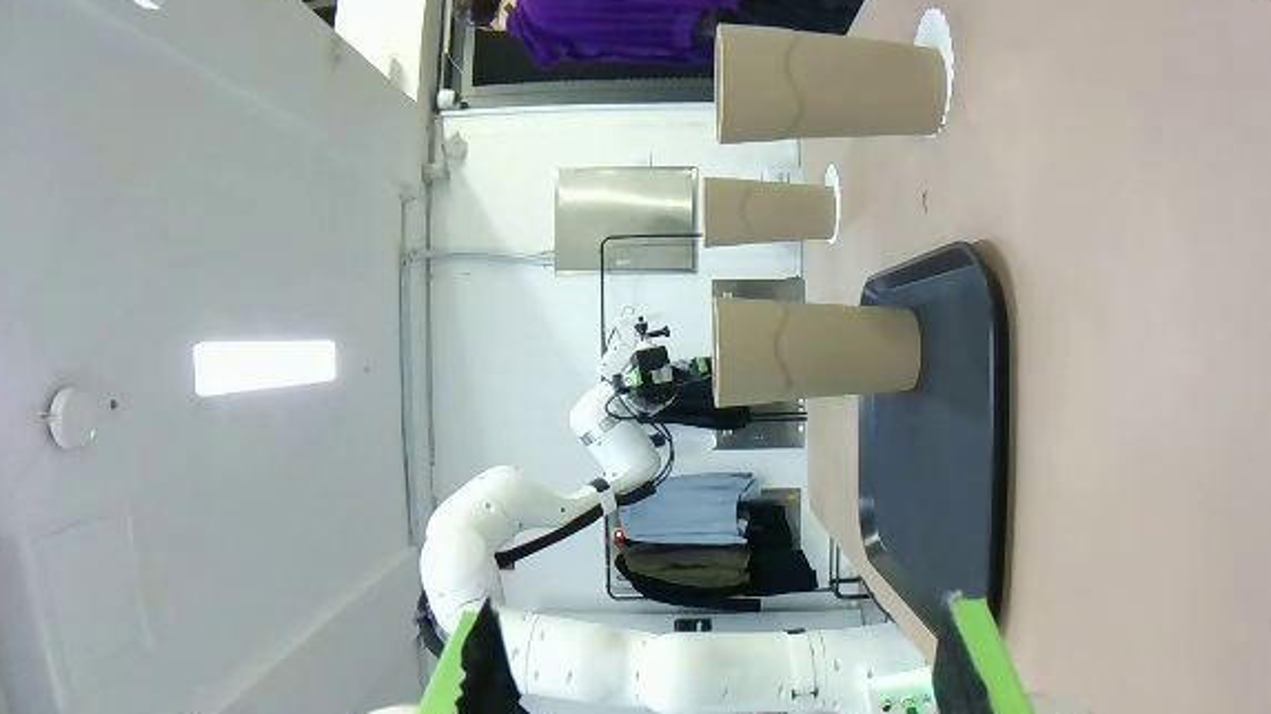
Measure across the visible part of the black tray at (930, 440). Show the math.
Real size ≈ 25.8 cm
Edges: (933, 253), (933, 626)
Size in pixels = 626 - 253 = 373 px
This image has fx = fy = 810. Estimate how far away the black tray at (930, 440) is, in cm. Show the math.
Depth = focal length · real size / size in pixels = 810 · 25.8 / 373 = 56.0 cm
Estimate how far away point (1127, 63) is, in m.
0.284
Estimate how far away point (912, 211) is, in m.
0.621
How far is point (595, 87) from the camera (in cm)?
420.1
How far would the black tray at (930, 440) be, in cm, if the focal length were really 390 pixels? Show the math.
Depth = focal length · real size / size in pixels = 390 · 25.8 / 373 = 27.0 cm
